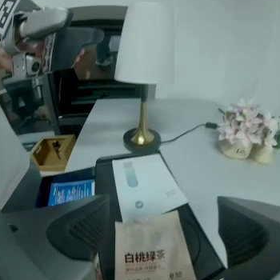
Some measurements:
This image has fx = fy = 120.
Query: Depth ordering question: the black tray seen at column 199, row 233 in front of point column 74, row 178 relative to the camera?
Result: yes
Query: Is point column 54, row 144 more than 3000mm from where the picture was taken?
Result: no
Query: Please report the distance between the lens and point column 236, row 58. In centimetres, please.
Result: 62.4
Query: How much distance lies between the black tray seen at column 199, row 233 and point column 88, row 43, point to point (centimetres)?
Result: 34.8
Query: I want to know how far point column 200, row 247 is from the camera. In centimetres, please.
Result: 10.9
